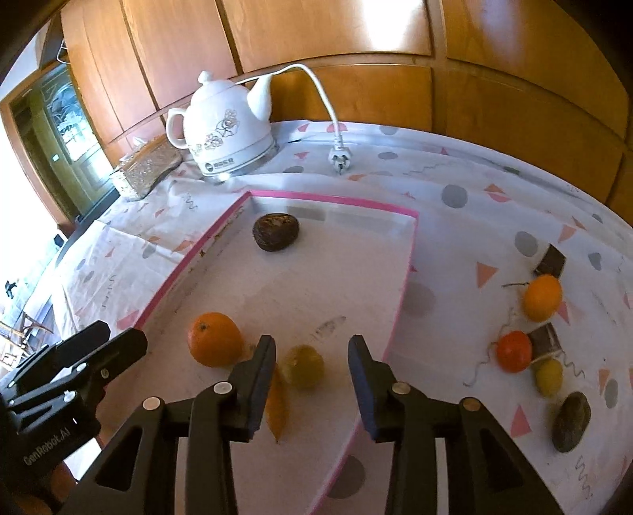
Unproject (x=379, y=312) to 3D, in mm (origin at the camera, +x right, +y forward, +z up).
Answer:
(49, 170, -26)

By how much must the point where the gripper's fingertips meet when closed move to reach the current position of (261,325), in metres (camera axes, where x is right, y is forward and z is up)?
(-0.039, 0.052, -0.001)

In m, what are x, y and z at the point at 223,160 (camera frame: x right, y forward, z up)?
(-0.141, 0.342, 0.187)

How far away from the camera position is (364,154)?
13.14 inches

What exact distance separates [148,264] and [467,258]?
0.368 m

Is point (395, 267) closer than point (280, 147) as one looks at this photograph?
Yes

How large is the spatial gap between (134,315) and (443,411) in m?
0.287

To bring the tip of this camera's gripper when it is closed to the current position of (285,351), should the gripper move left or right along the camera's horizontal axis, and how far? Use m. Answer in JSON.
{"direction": "left", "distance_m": 0.019}

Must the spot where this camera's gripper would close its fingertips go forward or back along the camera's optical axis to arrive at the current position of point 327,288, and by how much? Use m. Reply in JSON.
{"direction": "forward", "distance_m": 0.062}

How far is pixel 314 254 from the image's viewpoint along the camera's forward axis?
21.6 cm

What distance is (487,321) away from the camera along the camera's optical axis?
153 millimetres

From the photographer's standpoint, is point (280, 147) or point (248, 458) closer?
point (248, 458)

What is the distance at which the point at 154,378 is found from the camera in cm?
16.4

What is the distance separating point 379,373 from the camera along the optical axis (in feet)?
0.274

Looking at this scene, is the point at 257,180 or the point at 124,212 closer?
the point at 257,180

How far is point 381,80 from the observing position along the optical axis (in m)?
0.284

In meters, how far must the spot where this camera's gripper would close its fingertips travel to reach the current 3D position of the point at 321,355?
0.034

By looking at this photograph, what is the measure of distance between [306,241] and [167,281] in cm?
13.6

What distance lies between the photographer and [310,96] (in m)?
0.358

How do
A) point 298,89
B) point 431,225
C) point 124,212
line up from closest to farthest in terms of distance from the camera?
point 431,225 < point 298,89 < point 124,212

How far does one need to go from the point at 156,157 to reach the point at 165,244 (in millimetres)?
339

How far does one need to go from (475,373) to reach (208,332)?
0.604 ft

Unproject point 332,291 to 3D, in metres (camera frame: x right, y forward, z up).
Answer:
(0.016, 0.189, -0.011)

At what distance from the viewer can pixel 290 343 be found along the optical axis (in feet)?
0.552

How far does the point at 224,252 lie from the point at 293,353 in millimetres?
149

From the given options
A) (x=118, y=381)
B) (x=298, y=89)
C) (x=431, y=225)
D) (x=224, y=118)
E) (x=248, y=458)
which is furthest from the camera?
(x=298, y=89)

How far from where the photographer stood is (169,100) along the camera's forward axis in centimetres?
47.6
